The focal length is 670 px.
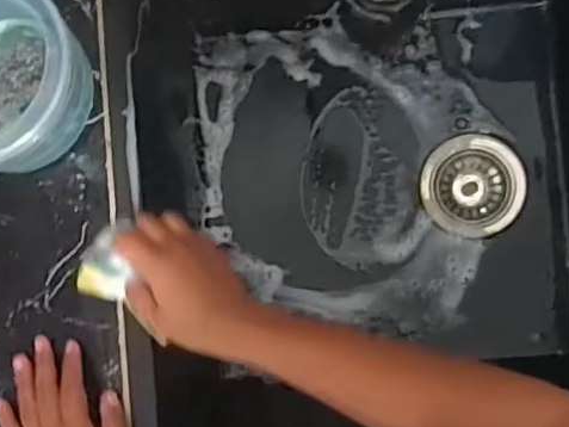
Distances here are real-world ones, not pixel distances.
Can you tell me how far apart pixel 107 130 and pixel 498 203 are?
428mm

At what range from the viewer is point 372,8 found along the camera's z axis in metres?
0.413

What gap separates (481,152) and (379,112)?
0.120m

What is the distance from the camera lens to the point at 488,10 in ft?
2.458

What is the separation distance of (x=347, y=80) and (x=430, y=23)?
108mm

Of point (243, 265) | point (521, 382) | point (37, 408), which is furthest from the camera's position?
point (243, 265)

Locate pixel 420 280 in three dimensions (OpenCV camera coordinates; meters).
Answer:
(0.146, 0.073, 0.717)

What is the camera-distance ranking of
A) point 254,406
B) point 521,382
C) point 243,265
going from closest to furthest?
point 521,382 → point 254,406 → point 243,265

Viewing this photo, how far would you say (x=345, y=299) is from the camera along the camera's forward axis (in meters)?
0.724

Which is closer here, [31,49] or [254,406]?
[31,49]

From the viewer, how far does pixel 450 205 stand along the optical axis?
750mm

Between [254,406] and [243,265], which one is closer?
[254,406]

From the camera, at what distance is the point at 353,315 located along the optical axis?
28.34 inches

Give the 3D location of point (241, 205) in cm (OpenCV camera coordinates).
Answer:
(-4.8, -0.8, 73.9)

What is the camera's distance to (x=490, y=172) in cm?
75.2

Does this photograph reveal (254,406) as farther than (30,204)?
Yes

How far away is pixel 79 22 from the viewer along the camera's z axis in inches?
22.90

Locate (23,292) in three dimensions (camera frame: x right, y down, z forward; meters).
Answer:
(-0.224, 0.068, 0.563)

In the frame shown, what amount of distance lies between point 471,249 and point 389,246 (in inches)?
3.47

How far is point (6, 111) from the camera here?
21.02 inches

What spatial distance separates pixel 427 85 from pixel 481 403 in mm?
425

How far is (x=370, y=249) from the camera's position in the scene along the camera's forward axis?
0.728 meters

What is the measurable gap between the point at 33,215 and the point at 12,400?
0.158 m
